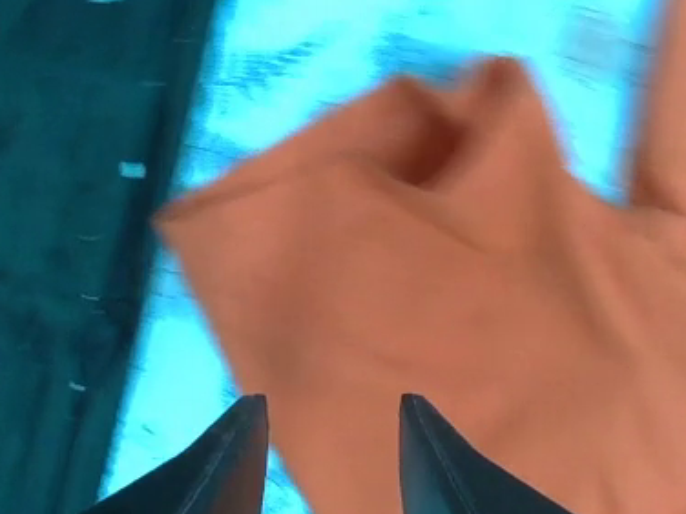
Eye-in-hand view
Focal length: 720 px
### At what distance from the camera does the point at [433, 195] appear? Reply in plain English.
Roughly 8.3 inches from the viewpoint.

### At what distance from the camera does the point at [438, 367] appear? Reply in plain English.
Roughly 9.6 inches from the viewpoint.

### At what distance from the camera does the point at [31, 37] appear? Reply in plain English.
Roughly 8.6 inches from the viewpoint.

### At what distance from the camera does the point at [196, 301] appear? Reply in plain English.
Roughly 9.0 inches from the viewpoint.

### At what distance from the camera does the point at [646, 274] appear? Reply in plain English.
Roughly 9.9 inches from the viewpoint.

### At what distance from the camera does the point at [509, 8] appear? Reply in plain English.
Roughly 9.4 inches from the viewpoint.

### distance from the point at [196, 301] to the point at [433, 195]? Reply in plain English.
The distance is about 3.2 inches.

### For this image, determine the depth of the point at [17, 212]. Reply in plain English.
It's 8.7 inches away.

